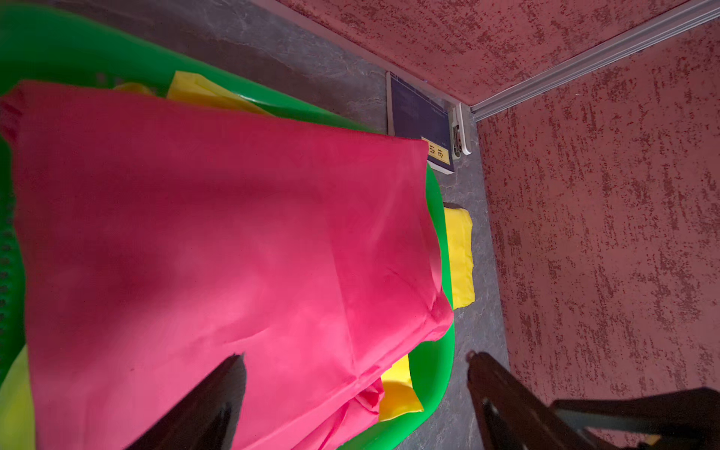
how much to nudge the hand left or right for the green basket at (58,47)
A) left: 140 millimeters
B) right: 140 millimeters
A
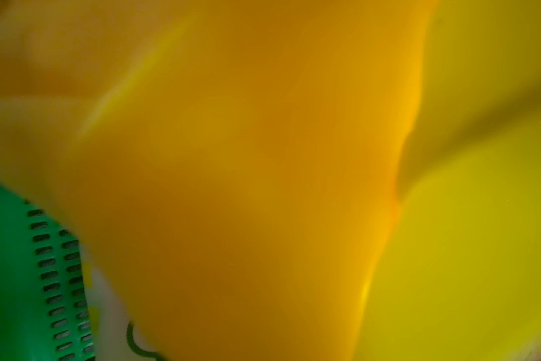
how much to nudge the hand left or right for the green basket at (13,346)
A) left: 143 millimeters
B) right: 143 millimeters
A
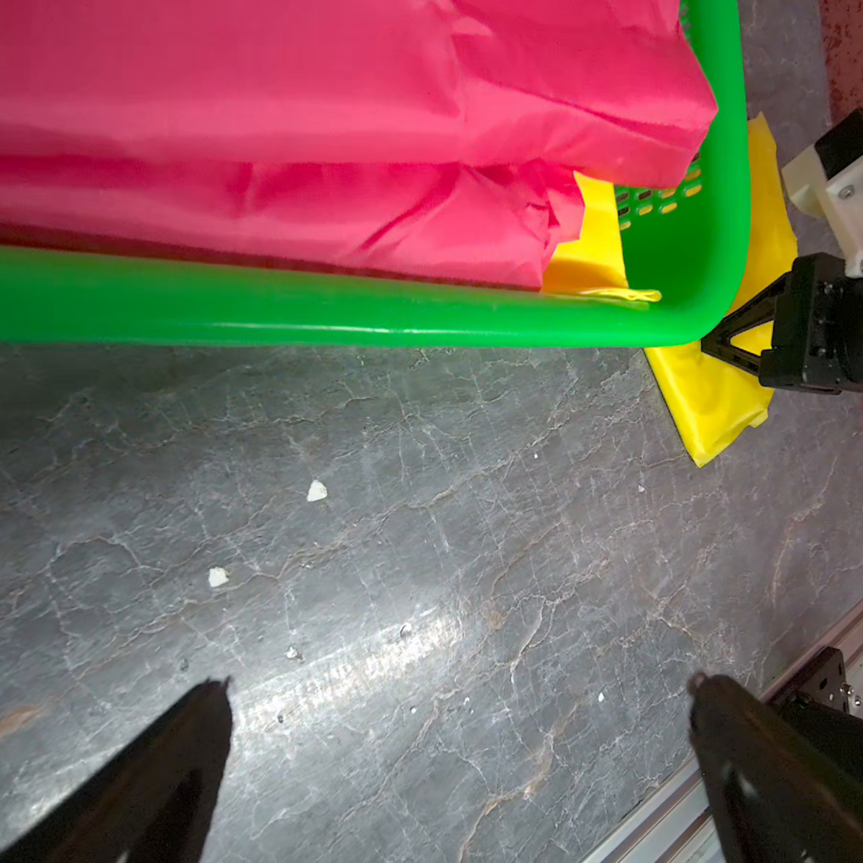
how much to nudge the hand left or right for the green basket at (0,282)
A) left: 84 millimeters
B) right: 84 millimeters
A
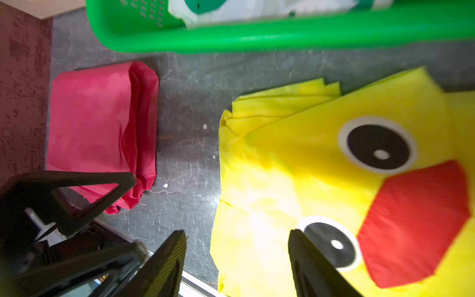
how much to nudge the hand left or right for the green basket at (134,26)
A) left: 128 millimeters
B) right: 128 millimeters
A
